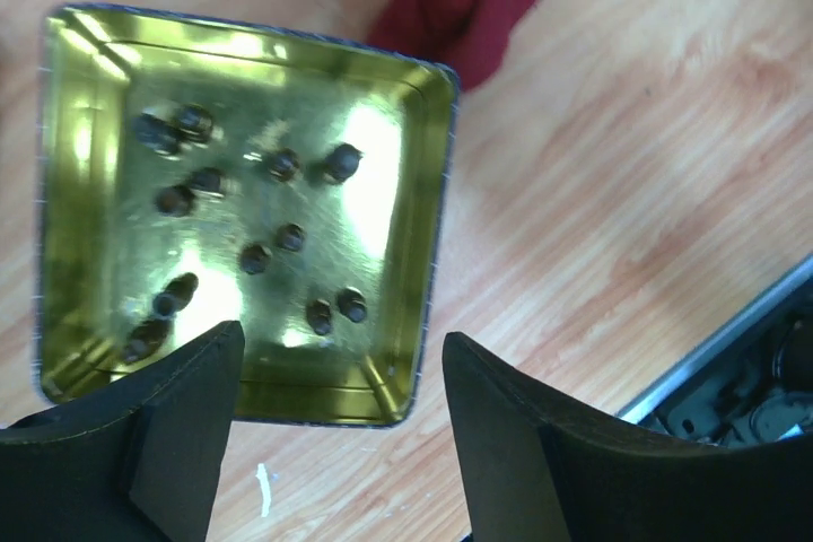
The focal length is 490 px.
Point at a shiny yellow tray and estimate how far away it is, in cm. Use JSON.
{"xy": [153, 230], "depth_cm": 25.5}
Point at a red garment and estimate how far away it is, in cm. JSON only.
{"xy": [452, 33], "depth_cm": 23.9}
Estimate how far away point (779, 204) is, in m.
0.303
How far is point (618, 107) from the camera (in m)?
0.281
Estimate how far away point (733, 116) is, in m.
0.291
